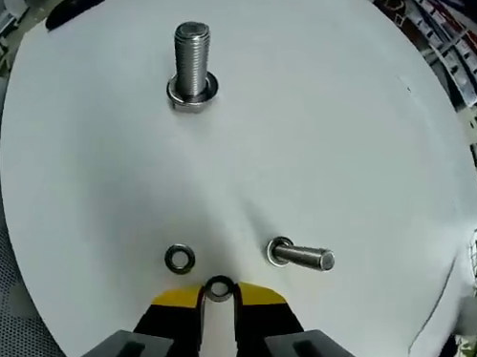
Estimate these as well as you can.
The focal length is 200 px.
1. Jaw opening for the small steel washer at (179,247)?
around 1.9 centimetres
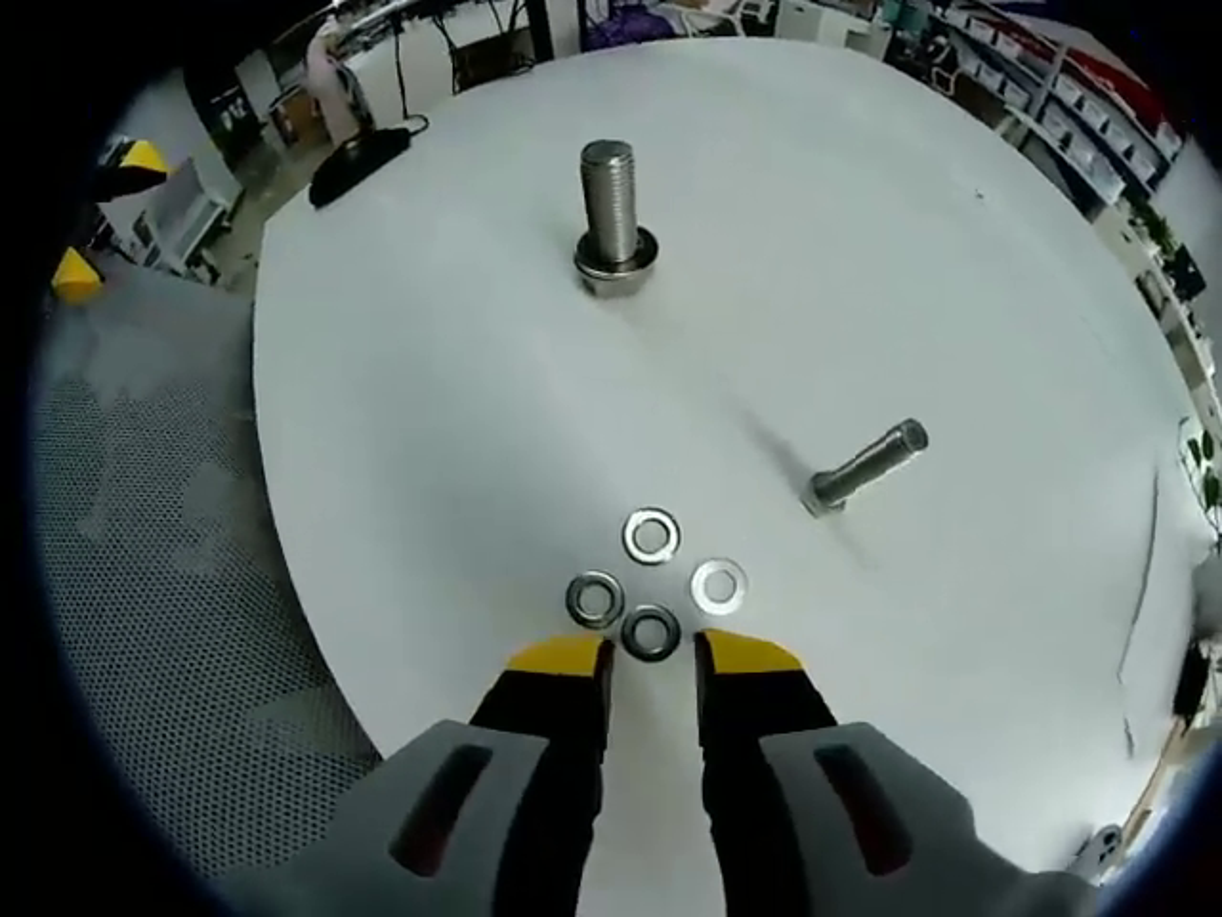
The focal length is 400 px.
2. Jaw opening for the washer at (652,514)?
around 1.9 centimetres
